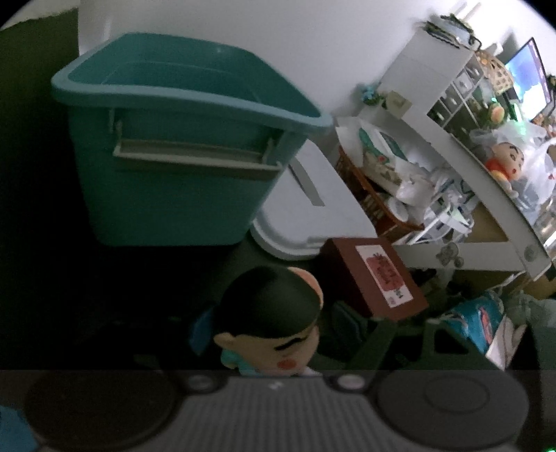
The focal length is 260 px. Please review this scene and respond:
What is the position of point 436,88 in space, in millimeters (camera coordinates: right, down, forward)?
(298, -288, 341)

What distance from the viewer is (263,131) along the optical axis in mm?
144

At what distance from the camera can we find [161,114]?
110 millimetres

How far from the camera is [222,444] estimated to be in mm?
39

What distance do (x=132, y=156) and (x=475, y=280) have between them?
1287 millimetres

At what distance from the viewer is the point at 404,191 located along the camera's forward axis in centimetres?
36.4

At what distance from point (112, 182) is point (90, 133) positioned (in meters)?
0.039

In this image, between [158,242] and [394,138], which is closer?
[158,242]

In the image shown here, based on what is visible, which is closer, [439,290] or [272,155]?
[272,155]

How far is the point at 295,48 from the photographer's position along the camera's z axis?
1.199ft

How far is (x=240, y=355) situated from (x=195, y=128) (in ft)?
0.415

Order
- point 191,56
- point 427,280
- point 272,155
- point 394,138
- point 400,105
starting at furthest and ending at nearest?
1. point 427,280
2. point 394,138
3. point 400,105
4. point 191,56
5. point 272,155

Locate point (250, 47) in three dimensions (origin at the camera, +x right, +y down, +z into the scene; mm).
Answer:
(-45, -339, 345)

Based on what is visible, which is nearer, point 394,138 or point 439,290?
point 394,138

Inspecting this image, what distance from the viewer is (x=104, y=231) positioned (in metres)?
0.170

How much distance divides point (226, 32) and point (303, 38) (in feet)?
0.461

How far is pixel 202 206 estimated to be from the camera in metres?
0.188

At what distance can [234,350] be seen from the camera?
12.8 centimetres

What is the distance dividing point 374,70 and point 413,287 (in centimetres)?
45.8

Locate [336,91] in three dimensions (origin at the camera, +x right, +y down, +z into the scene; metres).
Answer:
(0.126, -0.322, 0.462)

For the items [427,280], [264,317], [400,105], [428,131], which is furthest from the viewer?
[427,280]

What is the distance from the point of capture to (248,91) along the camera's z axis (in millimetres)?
271

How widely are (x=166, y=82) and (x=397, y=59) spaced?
471 millimetres
